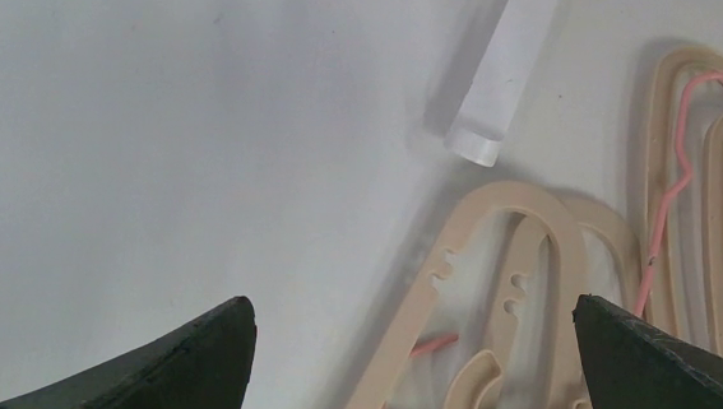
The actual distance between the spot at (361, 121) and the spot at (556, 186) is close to 0.118 m.
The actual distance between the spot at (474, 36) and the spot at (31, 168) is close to 0.261 m.
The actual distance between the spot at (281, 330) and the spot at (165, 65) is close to 0.169 m.
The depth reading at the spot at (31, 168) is 0.307 m.
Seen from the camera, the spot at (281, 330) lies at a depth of 0.276 m.
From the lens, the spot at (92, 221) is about 0.297 m away.
